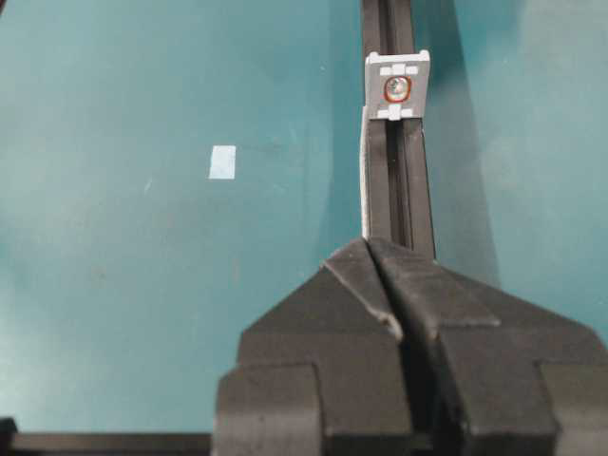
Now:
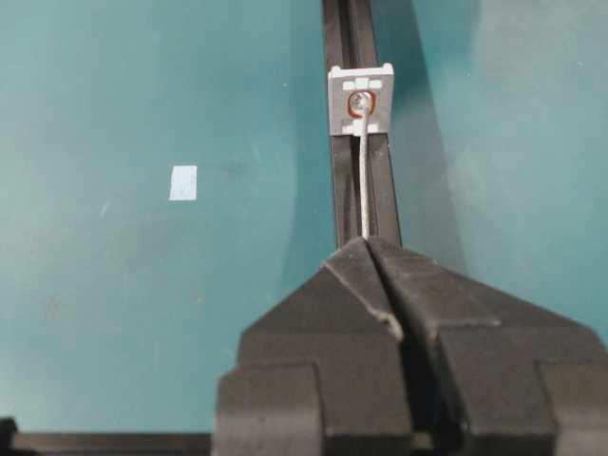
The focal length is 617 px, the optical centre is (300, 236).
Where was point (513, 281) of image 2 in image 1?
[541, 266]
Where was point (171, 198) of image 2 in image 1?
[210, 176]
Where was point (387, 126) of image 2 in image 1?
[421, 111]
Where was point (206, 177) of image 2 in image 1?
[245, 156]
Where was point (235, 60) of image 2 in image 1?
[275, 42]
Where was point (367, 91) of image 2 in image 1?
[403, 77]
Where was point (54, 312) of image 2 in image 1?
[99, 281]
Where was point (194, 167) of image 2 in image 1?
[233, 147]
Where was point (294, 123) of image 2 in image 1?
[331, 106]
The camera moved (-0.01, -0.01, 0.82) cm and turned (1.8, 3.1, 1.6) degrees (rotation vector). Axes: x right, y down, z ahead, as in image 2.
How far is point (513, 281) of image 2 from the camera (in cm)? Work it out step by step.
In image 1: (541, 266)
Lens distortion: small
With the camera's turn undone = (541, 266) rotated by (-1.8, -3.1, -1.6) degrees = (505, 279)
Parallax in x = 505 - 513 = -8 px, too small to triangulate
Depth by eye ≈ 21.7 cm
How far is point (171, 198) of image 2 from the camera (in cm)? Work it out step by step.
In image 1: (210, 176)
Lens distortion: small
With the camera's turn undone = (210, 176) rotated by (-1.8, -3.1, -1.6) degrees = (174, 198)
Parallax in x = 174 - 171 = 3 px, too small to triangulate
Depth by eye ≈ 24.6 cm
